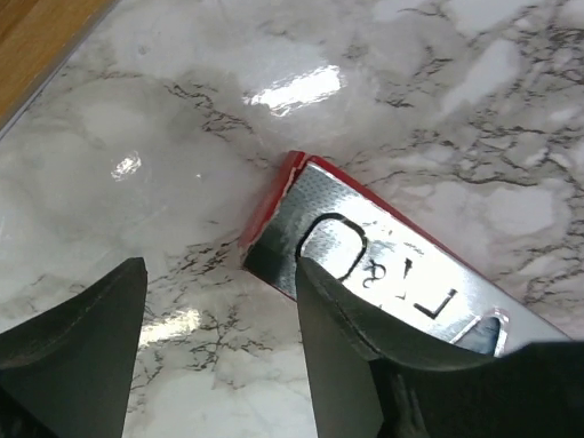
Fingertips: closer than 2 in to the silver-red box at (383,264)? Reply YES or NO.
NO.

